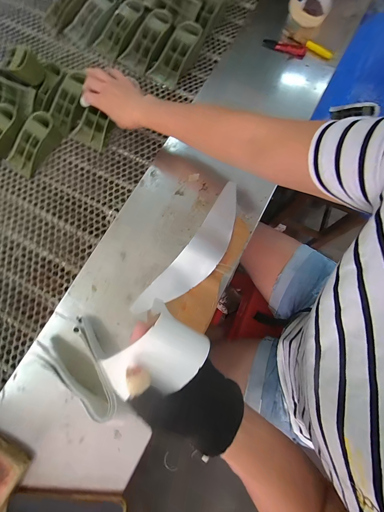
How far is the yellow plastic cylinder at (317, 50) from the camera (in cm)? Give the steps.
Edge pixels: (306, 43), (332, 58)
Real size across the line of sight ≈ 6.6 cm
Size in pixels = sqrt((332 - 306)^2 + (58 - 43)^2) = 30 px
Focal length ≈ 220 px
Distance = focal length * real size / size in pixels = 220 * 6.6 / 30 = 48.4 cm
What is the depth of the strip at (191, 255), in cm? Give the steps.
Edge pixels: (235, 183), (133, 314)
Real size across the line of sight ≈ 28.6 cm
Size in pixels = sqrt((235 - 133)^2 + (314 - 183)^2) = 166 px
Distance = focal length * real size / size in pixels = 220 * 28.6 / 166 = 37.9 cm
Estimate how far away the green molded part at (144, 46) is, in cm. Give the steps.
Edge pixels: (168, 11), (129, 70)
Real size across the line of sight ≈ 16.2 cm
Size in pixels = sqrt((168 - 129)^2 + (70 - 11)^2) = 71 px
Distance = focal length * real size / size in pixels = 220 * 16.2 / 71 = 50.2 cm
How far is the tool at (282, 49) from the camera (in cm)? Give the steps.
Edge pixels: (262, 42), (306, 53)
Real size across the line of sight ≈ 10.2 cm
Size in pixels = sqrt((306 - 262)^2 + (53 - 42)^2) = 45 px
Distance = focal length * real size / size in pixels = 220 * 10.2 / 45 = 49.9 cm
